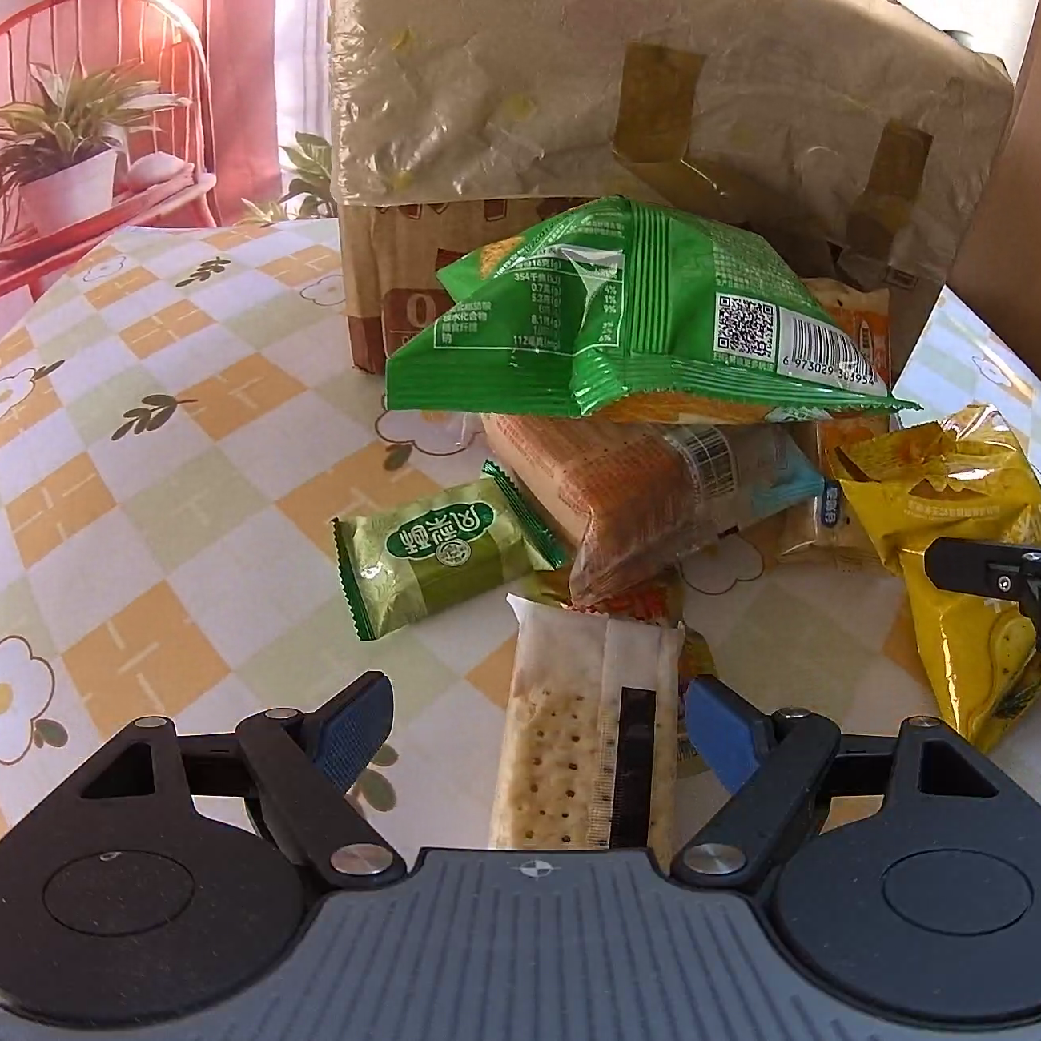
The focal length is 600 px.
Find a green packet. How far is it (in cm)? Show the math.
Position in the image: (408, 561)
Endpoints: (341, 583), (530, 510)
Size in the image = sqrt((530 - 341)^2 + (583 - 510)^2) = 203 px
True size ≈ 7.2 cm
Distance from the camera = focal length * true size / size in the image = 600 * 7.2 / 203 = 21.3 cm
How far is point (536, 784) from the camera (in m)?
0.154
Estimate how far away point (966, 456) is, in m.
0.197
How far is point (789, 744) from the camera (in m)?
0.086
